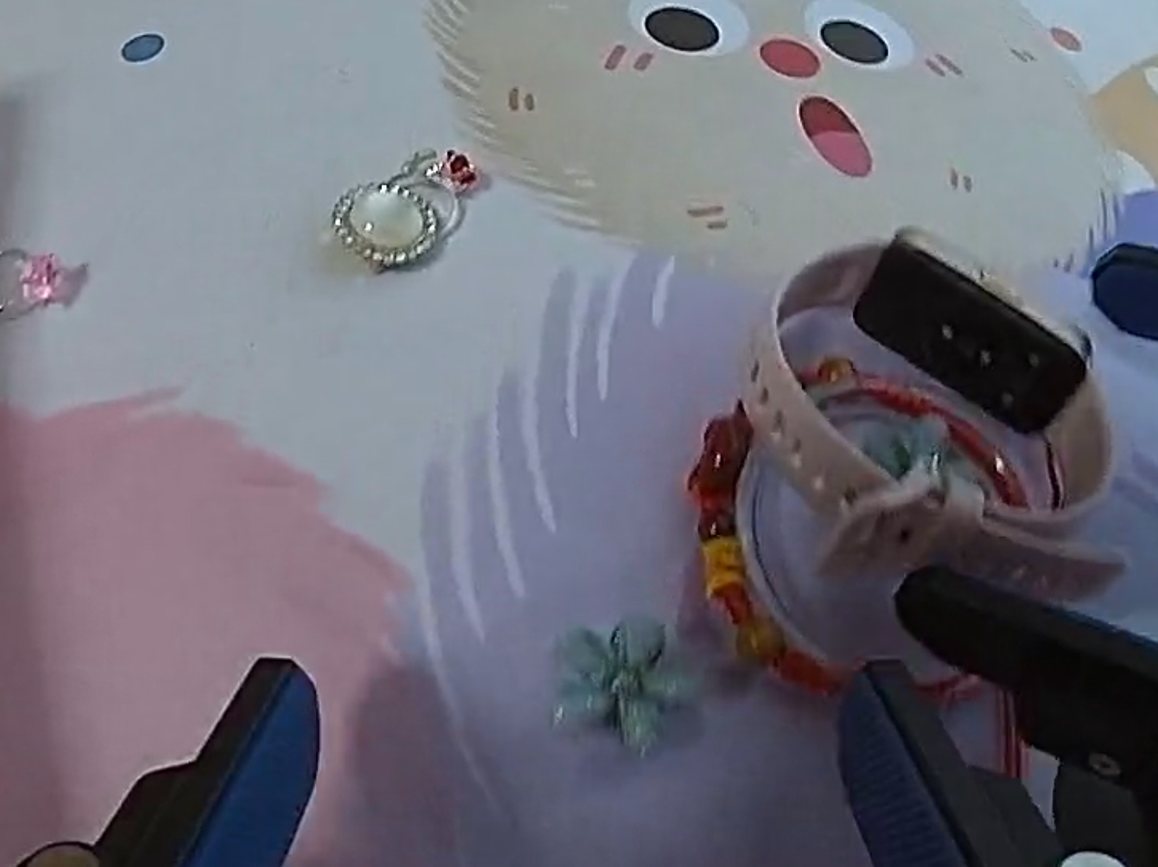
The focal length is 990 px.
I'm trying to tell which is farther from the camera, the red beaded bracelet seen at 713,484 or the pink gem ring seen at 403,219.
My answer is the pink gem ring.
